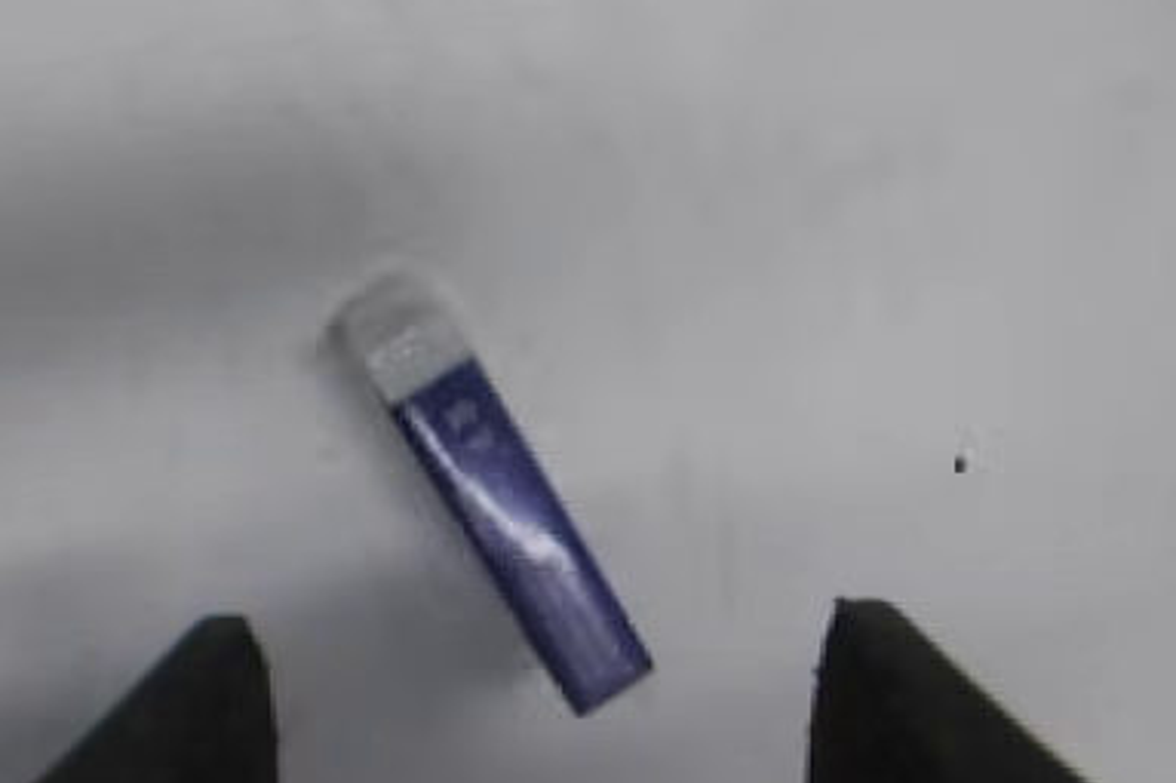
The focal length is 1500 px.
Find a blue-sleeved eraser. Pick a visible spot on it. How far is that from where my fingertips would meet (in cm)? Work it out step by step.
Where the fingertips would meet: at (555, 733), depth ~ 12.1 cm
Blue-sleeved eraser: at (492, 498), depth ~ 16.2 cm
Ahead = object depth - fingertip depth = 16.2 - 12.1 = 4.1 cm
Right of the fingertips ~ -0.7 cm
Down from the fingertips ~ -1.7 cm
Straight-line distance = sqrt(ahead**2 + right**2 + down**2) = sqrt(4.1**2 + (-0.7)**2 + (-1.7)**2) = 4.5 cm
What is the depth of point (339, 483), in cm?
17.2
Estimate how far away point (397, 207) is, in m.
0.17
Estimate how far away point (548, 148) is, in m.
0.17
